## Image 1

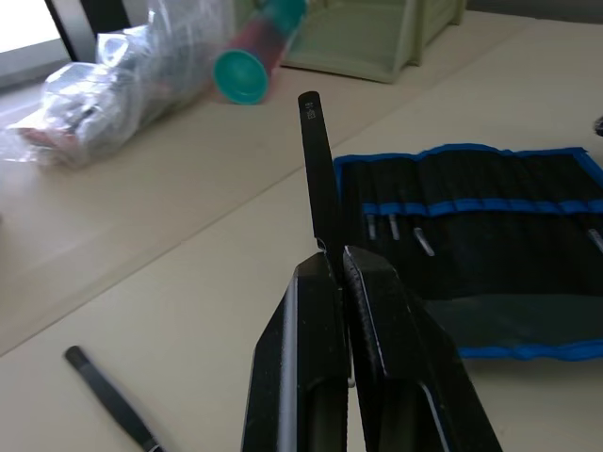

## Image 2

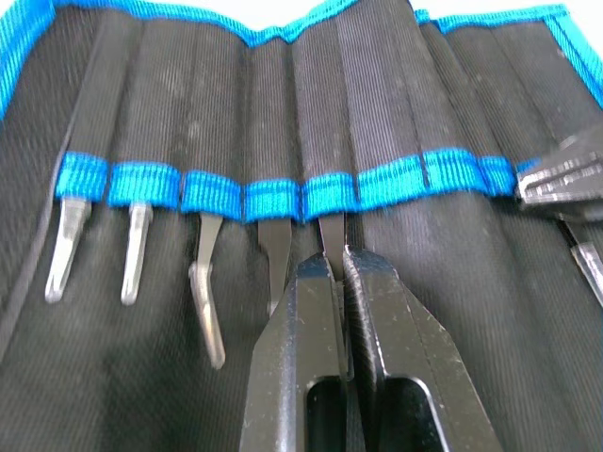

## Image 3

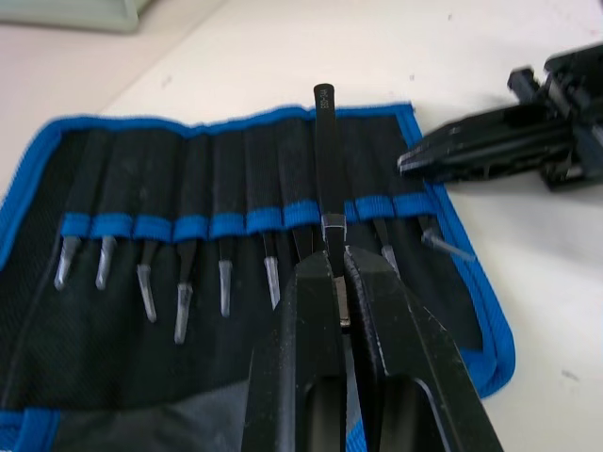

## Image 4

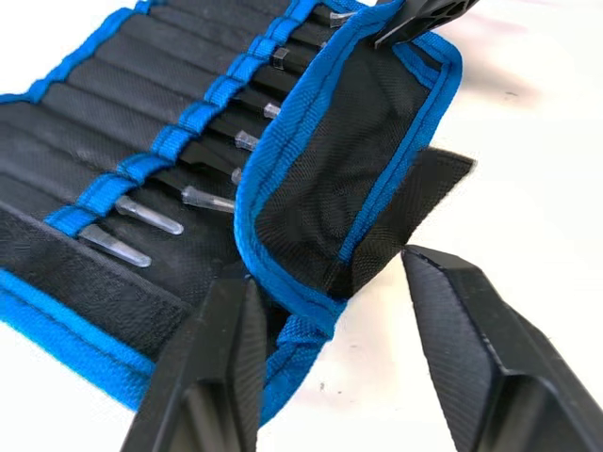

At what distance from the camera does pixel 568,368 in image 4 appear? Roughly 5.8 centimetres
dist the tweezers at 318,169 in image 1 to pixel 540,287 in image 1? Roughly 16.9 centimetres
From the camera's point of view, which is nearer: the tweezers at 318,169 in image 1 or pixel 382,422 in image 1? Pixel 382,422 in image 1
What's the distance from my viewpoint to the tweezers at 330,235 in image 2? Roughly 10.3 centimetres
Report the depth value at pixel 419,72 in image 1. Roughly 46.2 centimetres
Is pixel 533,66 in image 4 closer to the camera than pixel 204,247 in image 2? No
